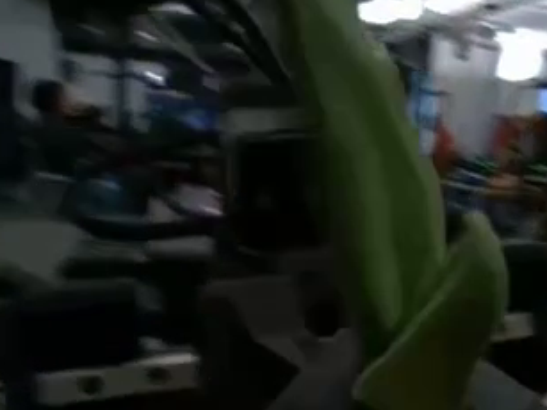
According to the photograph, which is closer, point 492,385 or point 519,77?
point 492,385

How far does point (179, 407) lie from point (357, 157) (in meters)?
0.139

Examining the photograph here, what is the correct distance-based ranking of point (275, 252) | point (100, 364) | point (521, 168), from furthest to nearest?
point (521, 168)
point (275, 252)
point (100, 364)

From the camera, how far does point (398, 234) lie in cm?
8.6

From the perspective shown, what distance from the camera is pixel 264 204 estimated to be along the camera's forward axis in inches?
8.60

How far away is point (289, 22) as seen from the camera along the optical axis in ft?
0.297

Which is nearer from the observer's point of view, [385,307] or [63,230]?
[385,307]

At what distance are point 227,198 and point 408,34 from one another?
5405 mm

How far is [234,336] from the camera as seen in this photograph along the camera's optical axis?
6.96 inches

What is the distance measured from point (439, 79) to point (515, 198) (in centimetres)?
131.0

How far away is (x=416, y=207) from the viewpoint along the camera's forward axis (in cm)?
8.8

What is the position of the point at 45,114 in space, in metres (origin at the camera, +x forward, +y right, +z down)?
(3.910, -1.433, -0.561)

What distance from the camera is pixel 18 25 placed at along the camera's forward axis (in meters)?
4.739

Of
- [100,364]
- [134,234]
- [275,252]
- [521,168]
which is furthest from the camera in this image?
[521,168]

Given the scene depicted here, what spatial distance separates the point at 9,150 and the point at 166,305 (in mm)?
4374

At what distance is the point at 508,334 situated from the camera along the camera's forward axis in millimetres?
210

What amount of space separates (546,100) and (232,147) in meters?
5.385

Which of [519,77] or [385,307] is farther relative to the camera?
[519,77]

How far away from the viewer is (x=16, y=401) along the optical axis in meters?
0.184

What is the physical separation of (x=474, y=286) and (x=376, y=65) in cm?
3.7

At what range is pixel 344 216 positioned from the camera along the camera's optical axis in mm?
87

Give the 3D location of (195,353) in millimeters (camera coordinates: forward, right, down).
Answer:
(190, -25, 49)

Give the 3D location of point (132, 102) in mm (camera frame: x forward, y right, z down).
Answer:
(4286, -975, -712)
